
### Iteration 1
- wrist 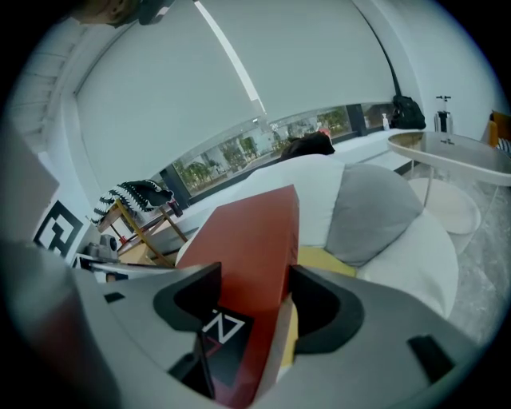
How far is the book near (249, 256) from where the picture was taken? 10.3 centimeters

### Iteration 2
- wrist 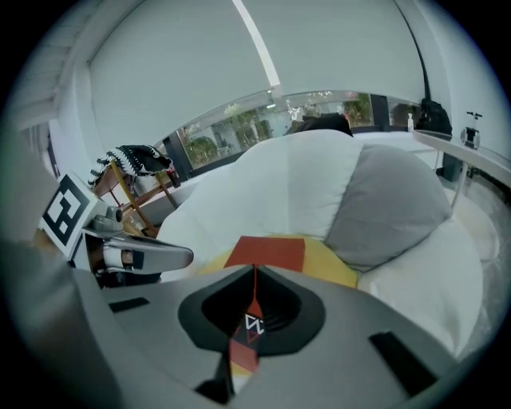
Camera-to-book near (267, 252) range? 25.8 centimeters
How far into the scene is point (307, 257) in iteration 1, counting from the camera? 37.9 centimeters
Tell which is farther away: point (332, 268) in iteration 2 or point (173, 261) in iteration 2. Point (332, 268) in iteration 2
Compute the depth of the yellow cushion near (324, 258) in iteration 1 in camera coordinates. 34.3 centimeters
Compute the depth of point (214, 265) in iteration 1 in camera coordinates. 8.5 centimeters
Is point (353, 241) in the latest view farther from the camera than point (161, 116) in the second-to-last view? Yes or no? No
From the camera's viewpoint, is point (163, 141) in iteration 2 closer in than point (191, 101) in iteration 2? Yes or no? No
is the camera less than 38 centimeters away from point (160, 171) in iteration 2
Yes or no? No
